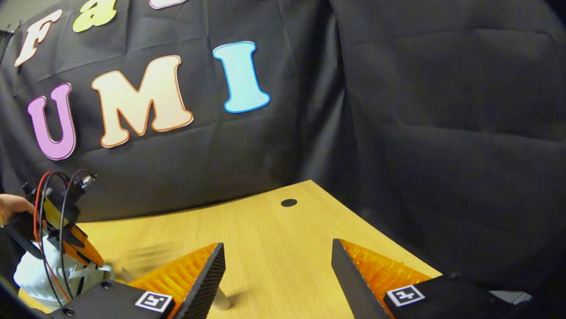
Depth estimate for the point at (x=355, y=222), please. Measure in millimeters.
The point at (x=355, y=222) sits about 581 millimeters away.
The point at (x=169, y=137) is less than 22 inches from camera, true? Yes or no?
no
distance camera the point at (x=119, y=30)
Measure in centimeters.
Approximately 57.0 centimeters.
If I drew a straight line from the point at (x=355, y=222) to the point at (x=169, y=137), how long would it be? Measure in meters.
Roughly 0.713 meters in a straight line.
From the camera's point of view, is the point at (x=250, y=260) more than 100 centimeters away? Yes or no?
no
